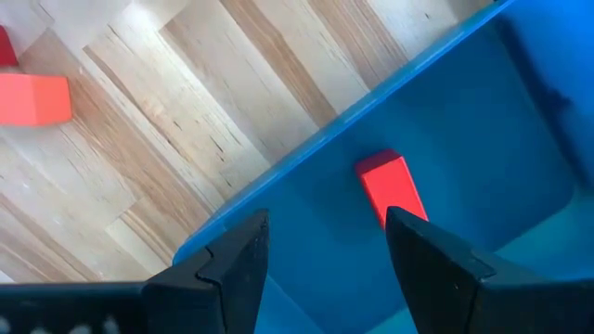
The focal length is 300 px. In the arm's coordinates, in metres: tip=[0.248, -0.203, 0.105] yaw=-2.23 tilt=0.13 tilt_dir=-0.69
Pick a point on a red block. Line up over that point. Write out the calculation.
Red block: at (382, 171)
Where the gripper would land: (317, 157)
Gap right in the picture ≈ 0.040 m
Gap up in the picture ≈ -0.003 m
Picture right, in the arm's axes = (cos(yaw), sin(yaw)) = (cos(-2.23), sin(-2.23)) = (-0.612, -0.790)
Picture up, in the arm's axes = (-sin(yaw), cos(yaw)) = (0.790, -0.612)
Move = gap right × picture right + gap up × picture up = 0.040 × (-0.612, -0.790) + (-0.003) × (0.790, -0.612) = (-0.027, -0.030) m
Goal = tip + move = (0.248, -0.203) + (-0.027, -0.030) = (0.221, -0.233) m
Length of the move = √((-0.027)² + (-0.030)²) = 0.040 m
Already lined up (within 0.02 m)? 0.040 ≥ 0.02, so no
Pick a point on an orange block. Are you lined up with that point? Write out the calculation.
Orange block: at (33, 94)
Where the gripper would land: (317, 157)
Gap right in the picture ≈ -0.168 m
Gap up in the picture ≈ 0.044 m
Picture right, in the arm's axes = (cos(yaw), sin(yaw)) = (cos(-2.23), sin(-2.23)) = (-0.612, -0.790)
Picture up, in the arm's axes = (-sin(yaw), cos(yaw)) = (0.790, -0.612)
Move = gap right × picture right + gap up × picture up = -0.168 × (-0.612, -0.790) + 0.044 × (0.790, -0.612) = (0.138, 0.106) m
Goal = tip + move = (0.248, -0.203) + (0.138, 0.106) = (0.386, -0.097) m
Length of the move = √(0.138² + 0.106²) = 0.174 m
Lined up (within 0.02 m)? 0.174 ≥ 0.02, so no
